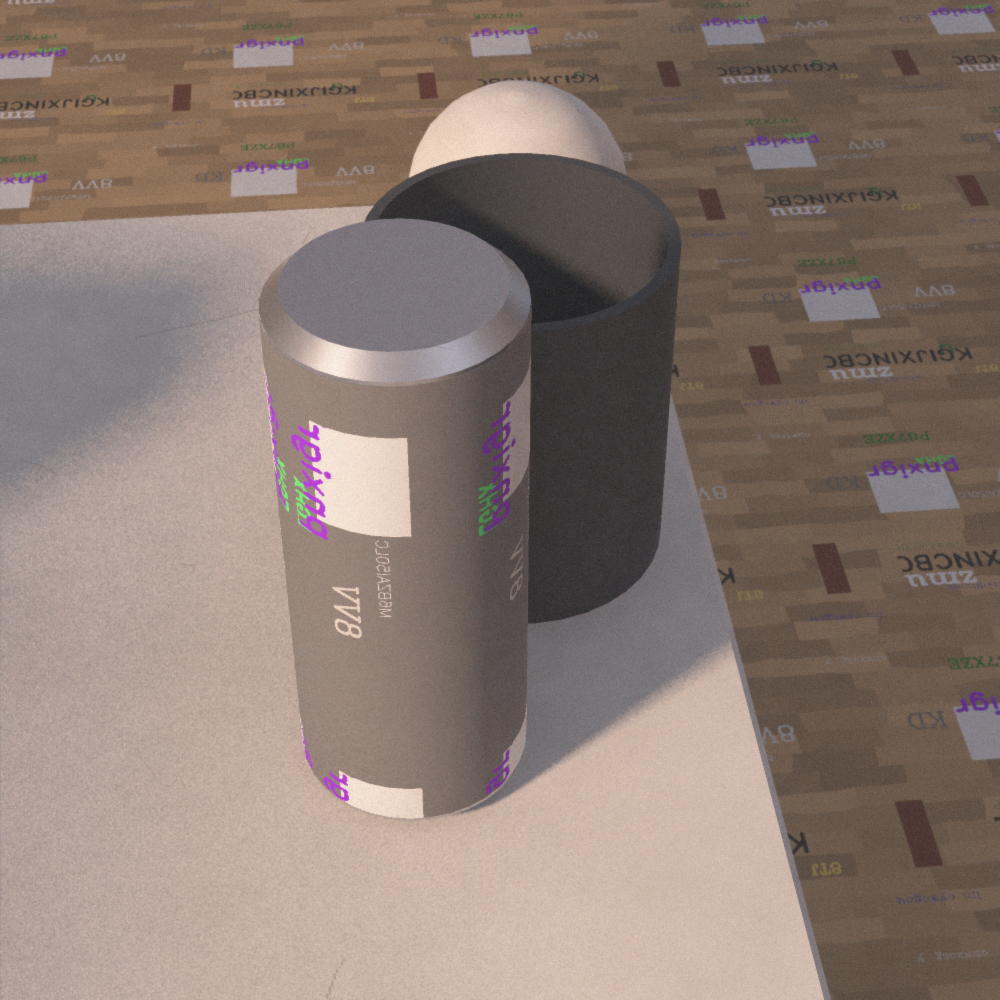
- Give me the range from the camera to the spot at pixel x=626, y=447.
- 464 millimeters
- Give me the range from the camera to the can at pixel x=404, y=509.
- 374 millimeters
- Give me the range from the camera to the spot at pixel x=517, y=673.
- 427 millimeters
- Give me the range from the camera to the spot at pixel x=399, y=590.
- 388 millimeters
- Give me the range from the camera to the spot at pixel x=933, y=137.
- 2139 millimeters
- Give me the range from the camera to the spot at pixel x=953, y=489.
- 1686 millimeters
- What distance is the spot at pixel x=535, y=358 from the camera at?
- 434 millimeters
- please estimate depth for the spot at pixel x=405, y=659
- 402 millimeters
